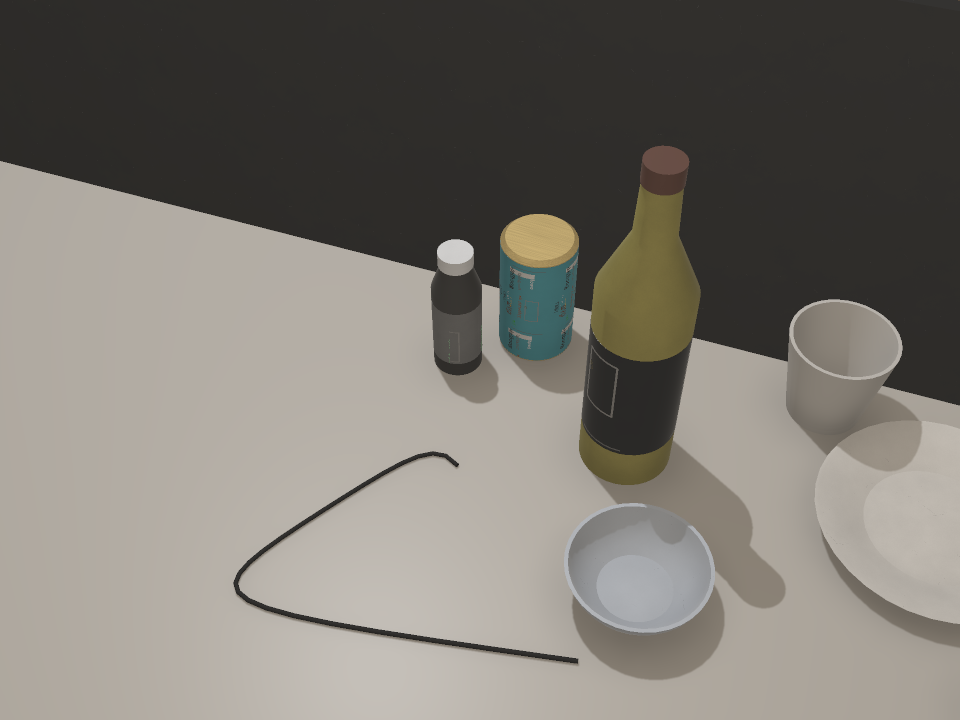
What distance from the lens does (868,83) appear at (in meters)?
1.199

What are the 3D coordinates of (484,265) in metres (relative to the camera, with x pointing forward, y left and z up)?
(1.594, -0.006, 0.131)

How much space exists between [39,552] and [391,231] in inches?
32.32

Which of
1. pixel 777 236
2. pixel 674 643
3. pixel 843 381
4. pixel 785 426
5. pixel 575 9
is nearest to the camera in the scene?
pixel 674 643

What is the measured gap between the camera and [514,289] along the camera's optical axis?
3.167ft

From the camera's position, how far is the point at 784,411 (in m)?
0.985

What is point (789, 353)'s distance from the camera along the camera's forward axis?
93.9 centimetres

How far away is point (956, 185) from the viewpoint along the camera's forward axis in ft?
4.089

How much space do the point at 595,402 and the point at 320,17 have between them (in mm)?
734

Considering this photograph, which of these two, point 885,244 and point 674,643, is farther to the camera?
point 885,244

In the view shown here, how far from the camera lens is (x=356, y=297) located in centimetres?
108.1

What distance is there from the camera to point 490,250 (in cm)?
156.9

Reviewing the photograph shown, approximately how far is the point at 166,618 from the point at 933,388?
40.44 inches

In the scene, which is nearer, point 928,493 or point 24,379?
point 928,493

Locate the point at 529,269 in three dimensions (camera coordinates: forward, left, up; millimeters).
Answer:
(940, -41, 74)

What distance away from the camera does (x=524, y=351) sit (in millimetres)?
1014

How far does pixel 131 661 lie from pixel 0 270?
0.464m
